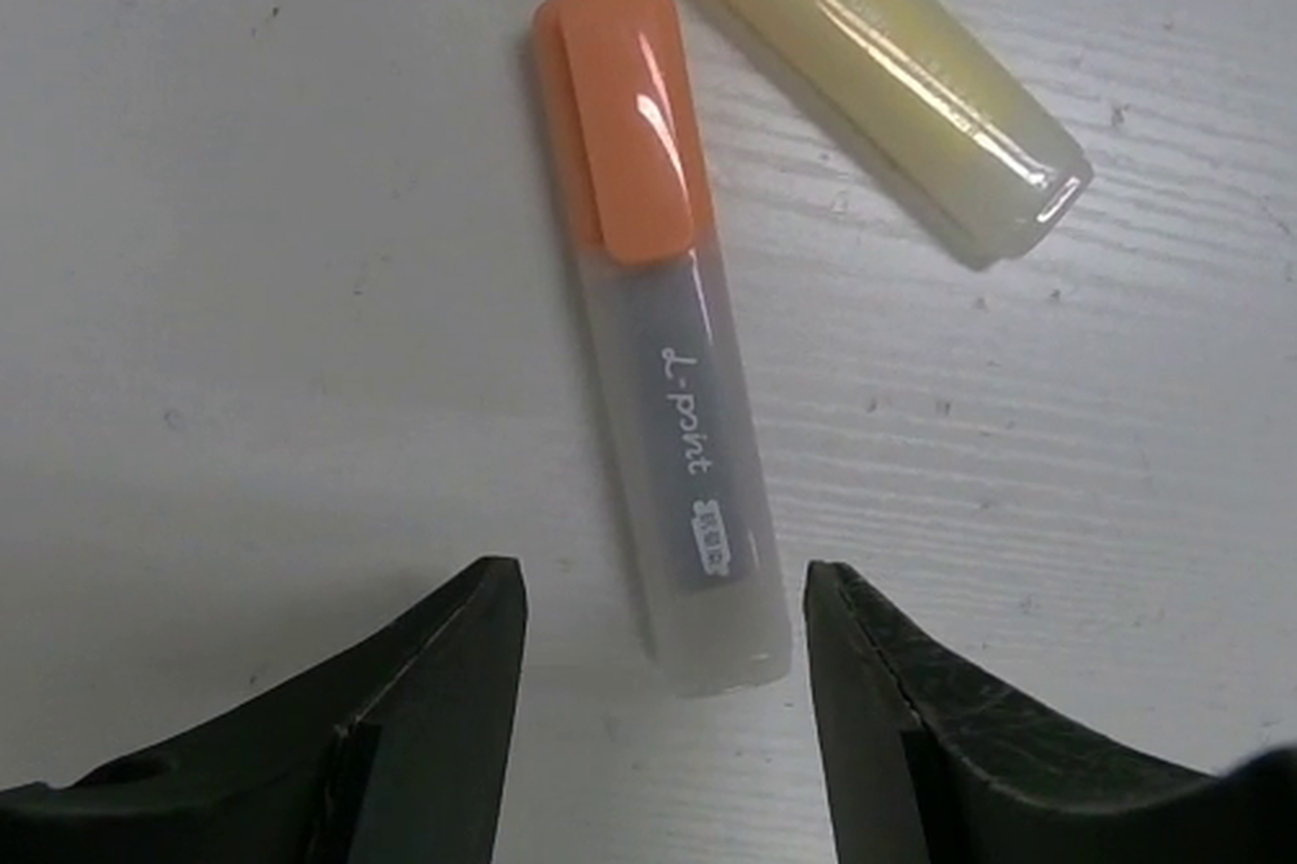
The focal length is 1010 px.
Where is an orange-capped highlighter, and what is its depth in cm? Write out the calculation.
Position in the image: (663, 331)
Edges: (588, 349), (733, 322)
Apparent size = √((733 - 588)² + (349 - 322)²) = 147 px
True size ≈ 2.5 cm
Distance from the camera = focal length × true size / apparent size = 1010 × 2.5 / 147 = 17.2 cm
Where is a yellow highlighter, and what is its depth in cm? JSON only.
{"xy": [875, 47], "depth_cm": 16.6}
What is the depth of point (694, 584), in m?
0.176
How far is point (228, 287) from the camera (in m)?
0.166
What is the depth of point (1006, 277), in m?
0.183
